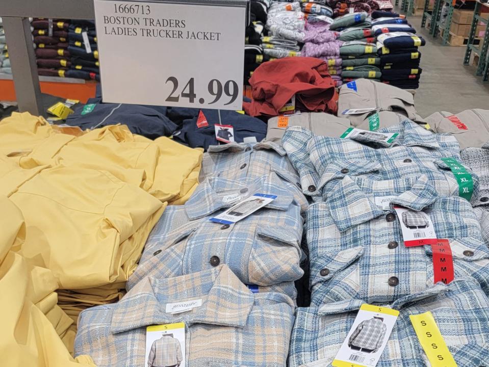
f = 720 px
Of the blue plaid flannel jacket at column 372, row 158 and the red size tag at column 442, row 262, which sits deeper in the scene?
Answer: The blue plaid flannel jacket
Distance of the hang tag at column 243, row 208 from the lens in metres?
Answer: 1.25 m
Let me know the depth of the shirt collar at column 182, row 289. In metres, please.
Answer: 1.12 m
